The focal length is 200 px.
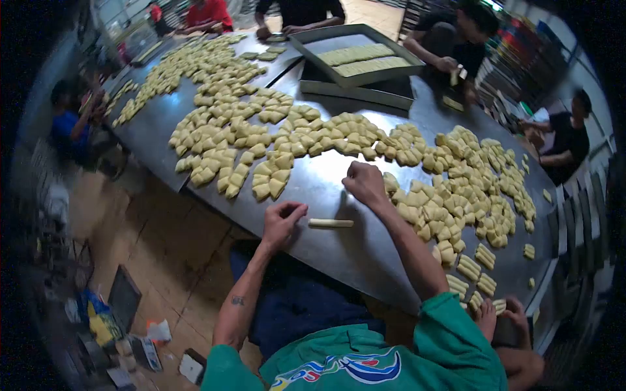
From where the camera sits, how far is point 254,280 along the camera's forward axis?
0.369m

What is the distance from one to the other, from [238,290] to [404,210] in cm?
43.6

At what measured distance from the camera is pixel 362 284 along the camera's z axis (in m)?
0.440

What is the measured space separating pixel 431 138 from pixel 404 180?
0.262 metres

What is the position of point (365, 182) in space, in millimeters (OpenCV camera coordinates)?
(94, -39, 374)

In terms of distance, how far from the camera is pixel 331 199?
500 mm

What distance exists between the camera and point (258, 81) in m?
0.651

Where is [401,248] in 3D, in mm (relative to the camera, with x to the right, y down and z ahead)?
(161, 86, 350)

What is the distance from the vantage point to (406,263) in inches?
13.68

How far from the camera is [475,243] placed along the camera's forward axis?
0.459 m

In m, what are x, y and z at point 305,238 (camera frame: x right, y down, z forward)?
(-0.027, 0.085, 0.479)

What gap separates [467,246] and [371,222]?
319 millimetres

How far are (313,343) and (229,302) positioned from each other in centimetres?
22.0

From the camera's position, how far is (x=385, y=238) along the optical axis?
459mm

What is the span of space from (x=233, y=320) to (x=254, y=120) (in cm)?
56.2

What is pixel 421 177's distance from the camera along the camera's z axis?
533 millimetres

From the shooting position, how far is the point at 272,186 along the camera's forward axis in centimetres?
49.7
